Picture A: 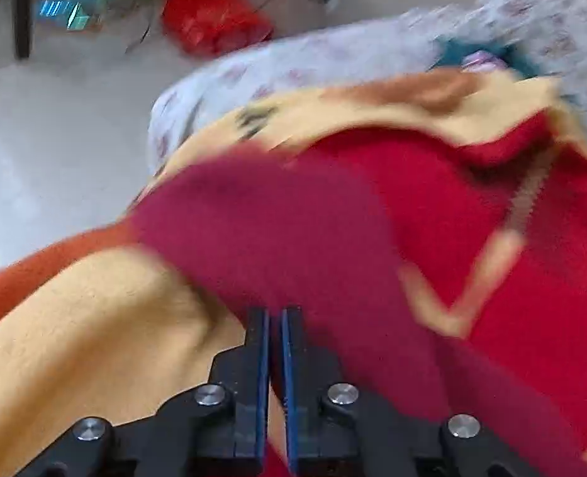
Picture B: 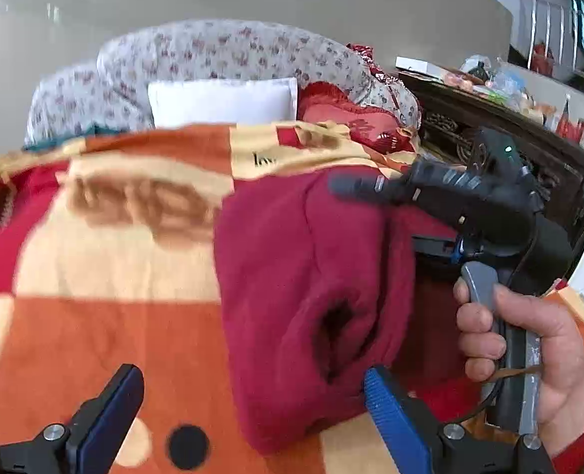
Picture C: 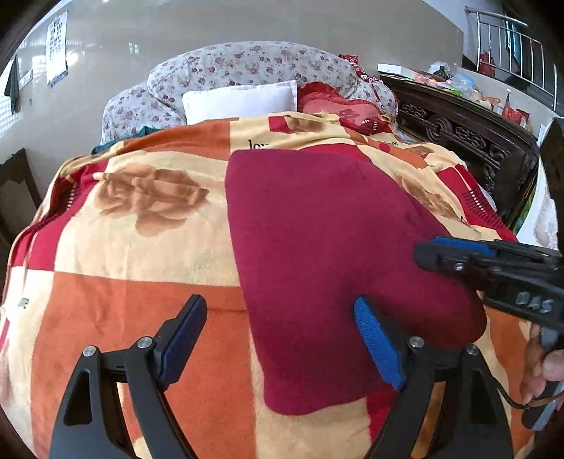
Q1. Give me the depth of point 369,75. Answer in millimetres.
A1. 772 mm.

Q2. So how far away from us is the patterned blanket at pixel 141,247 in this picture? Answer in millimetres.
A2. 185 mm.

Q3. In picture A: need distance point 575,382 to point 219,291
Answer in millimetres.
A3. 191 mm.

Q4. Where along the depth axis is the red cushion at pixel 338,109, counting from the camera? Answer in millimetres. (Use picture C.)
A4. 697 mm.

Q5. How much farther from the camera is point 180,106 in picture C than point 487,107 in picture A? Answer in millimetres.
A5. 363 mm.

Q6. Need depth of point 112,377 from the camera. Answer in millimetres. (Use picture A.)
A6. 121 mm.

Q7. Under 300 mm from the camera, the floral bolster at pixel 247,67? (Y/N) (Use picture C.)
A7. N.

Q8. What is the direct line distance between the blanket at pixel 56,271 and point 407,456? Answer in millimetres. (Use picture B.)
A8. 287 mm.

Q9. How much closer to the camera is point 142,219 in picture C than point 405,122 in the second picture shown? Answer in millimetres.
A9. 845 mm.

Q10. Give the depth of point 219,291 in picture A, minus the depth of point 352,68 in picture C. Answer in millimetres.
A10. -585 mm.

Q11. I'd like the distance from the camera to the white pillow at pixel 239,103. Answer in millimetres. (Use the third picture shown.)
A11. 600 mm.

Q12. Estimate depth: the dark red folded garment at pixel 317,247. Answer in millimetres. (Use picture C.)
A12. 144 mm.

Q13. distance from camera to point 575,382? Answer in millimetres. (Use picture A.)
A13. 157 mm.

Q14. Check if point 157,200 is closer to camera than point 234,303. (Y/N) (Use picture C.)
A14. N.

